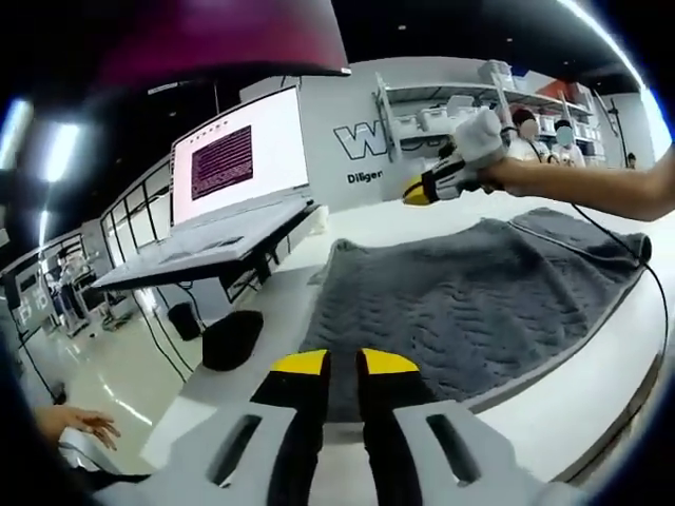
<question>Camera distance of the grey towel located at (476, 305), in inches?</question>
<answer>7.4</answer>
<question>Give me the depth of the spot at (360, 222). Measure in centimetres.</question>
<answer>72.1</answer>
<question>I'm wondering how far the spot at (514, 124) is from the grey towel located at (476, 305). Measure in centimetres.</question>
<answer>278.5</answer>
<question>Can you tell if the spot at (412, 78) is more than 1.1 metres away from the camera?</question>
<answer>Yes.</answer>
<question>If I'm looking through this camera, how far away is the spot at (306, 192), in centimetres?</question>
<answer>35.1</answer>
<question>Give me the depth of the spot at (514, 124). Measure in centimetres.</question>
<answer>165.0</answer>
